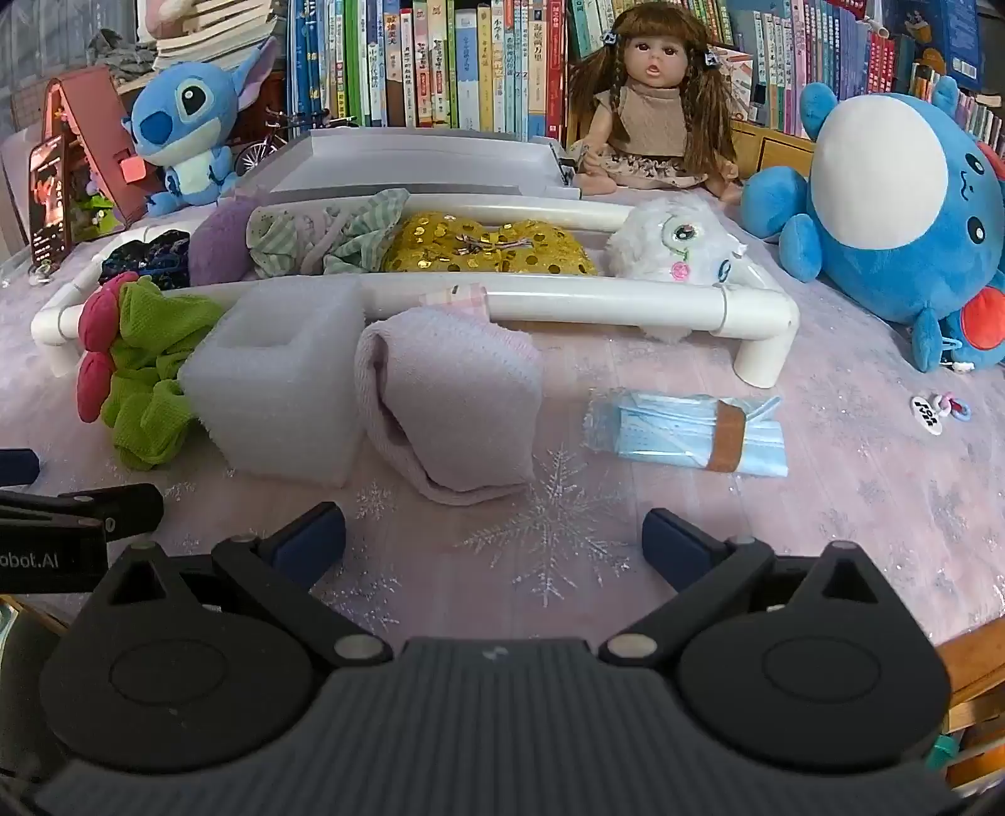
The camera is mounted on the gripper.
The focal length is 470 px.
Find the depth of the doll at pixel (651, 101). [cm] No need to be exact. Looks like 40 cm.
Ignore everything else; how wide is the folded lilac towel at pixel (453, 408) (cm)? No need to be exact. I'd say 6 cm.
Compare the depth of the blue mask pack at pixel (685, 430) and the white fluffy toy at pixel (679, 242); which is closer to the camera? The blue mask pack is the nearer one.
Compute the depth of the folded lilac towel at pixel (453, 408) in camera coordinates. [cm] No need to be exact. Maybe 14 cm.
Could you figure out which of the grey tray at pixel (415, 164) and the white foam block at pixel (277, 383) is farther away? My answer is the grey tray.
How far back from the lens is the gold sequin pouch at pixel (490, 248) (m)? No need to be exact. The camera is 0.23 m from the gold sequin pouch at pixel (490, 248).
